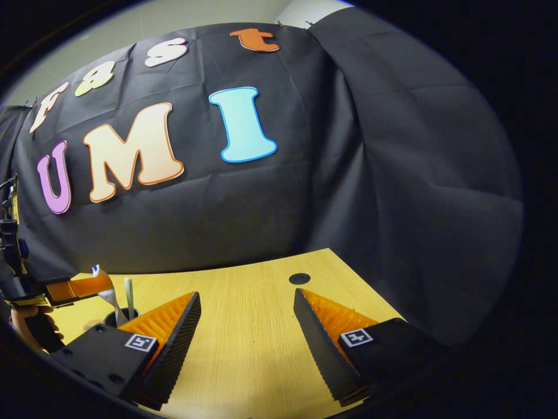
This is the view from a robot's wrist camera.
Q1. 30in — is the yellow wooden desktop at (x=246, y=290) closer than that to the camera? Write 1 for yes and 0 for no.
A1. 1

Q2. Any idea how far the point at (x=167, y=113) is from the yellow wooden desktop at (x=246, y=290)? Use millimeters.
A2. Best guess: 644mm.

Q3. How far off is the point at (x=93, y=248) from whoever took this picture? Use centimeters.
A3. 43cm, roughly.

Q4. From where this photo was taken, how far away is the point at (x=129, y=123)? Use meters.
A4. About 0.41m from the camera.

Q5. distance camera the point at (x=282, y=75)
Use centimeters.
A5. About 51cm.

